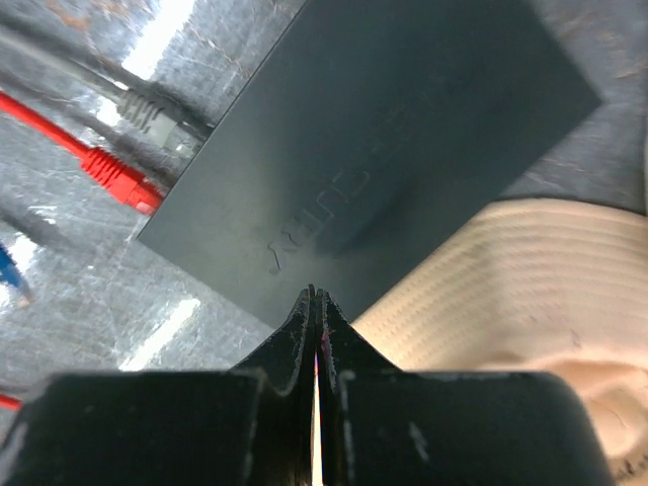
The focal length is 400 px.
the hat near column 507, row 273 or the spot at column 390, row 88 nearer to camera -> spot at column 390, row 88
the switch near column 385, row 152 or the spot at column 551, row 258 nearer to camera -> switch near column 385, row 152
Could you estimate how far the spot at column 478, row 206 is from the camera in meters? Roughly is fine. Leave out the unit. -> 0.16
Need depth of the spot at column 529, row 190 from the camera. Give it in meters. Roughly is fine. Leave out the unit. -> 0.18
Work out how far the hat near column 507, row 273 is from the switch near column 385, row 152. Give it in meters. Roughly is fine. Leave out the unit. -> 0.07
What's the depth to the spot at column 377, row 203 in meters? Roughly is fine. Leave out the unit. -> 0.16
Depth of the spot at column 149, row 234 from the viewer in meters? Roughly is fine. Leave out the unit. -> 0.16
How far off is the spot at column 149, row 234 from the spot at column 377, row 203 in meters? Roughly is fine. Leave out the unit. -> 0.09
